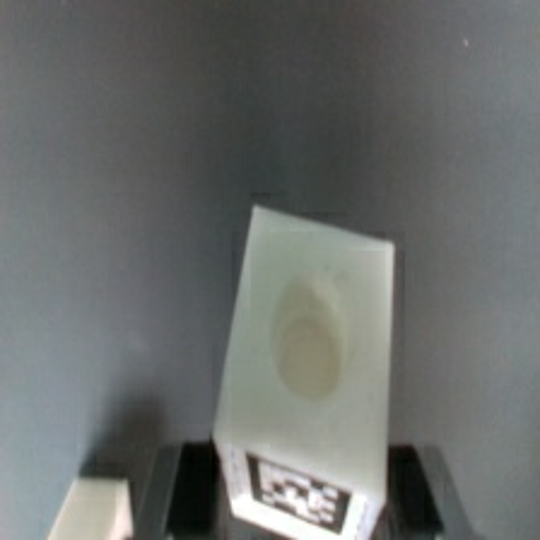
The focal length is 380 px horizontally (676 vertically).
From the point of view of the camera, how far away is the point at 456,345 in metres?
0.13

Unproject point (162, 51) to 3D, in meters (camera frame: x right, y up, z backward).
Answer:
(-0.033, 0.036, -0.114)

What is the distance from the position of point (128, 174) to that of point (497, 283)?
12.0 centimetres

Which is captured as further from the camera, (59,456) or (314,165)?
(59,456)

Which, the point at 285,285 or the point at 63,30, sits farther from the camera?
the point at 63,30

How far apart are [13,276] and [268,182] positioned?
0.293 ft

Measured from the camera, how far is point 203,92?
116mm

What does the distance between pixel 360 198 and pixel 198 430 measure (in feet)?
0.24

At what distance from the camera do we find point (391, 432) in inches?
5.33

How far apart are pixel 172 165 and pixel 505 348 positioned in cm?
11.5

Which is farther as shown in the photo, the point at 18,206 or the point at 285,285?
the point at 18,206

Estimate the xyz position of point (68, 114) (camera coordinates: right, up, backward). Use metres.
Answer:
(-0.064, 0.026, -0.119)

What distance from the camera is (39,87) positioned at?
0.12 metres

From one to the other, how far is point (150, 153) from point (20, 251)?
5.0cm

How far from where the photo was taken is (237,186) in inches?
4.77

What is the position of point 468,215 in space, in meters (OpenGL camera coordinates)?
(0.061, 0.009, -0.120)

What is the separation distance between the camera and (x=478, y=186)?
4.64 inches

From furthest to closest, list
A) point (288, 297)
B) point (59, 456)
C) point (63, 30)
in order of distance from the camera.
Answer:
point (59, 456)
point (63, 30)
point (288, 297)

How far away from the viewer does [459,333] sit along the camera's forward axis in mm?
127

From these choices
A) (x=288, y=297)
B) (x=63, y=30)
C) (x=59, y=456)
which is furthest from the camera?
(x=59, y=456)

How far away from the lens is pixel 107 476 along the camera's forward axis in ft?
0.47

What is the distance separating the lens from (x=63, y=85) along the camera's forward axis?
11.7cm

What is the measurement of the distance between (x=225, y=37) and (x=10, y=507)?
0.13 meters
